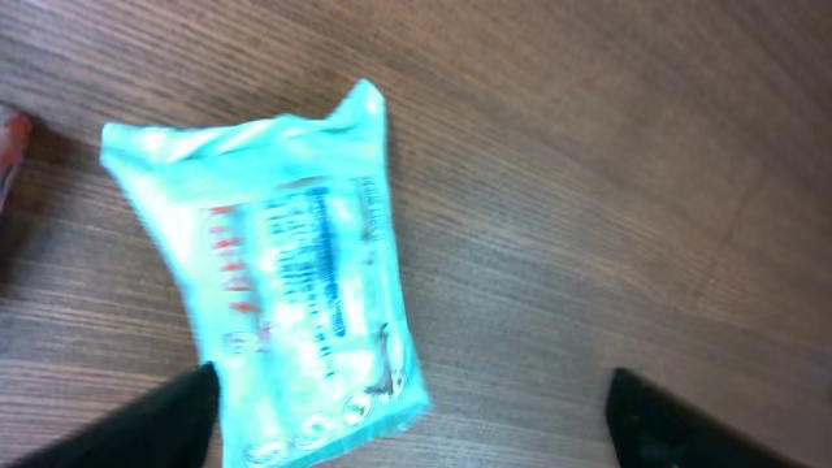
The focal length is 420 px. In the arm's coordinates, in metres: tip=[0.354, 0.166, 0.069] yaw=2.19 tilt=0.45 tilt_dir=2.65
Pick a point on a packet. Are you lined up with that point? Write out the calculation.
Packet: at (258, 195)
Going straight down, the gripper lands at: (357, 313)
Offset right in the picture ≈ -0.027 m
Offset up in the picture ≈ 0.039 m
Picture right, in the arm's axes = (cos(yaw), sin(yaw)) = (cos(2.19), sin(2.19)) = (-0.580, 0.814)
Picture up, in the arm's axes = (-sin(yaw), cos(yaw)) = (-0.814, -0.580)
Move = offset right × picture right + offset up × picture up = -0.027 × (-0.580, 0.814) + 0.039 × (-0.814, -0.580) = (-0.016, -0.045) m
Target = tip + move = (0.354, 0.166) + (-0.016, -0.045) = (0.338, 0.121) m
Distance to move = √((-0.016)² + (-0.045)²) = 0.048 m
Lined up (within 0.02 m)? 0.048 ≥ 0.02, so no
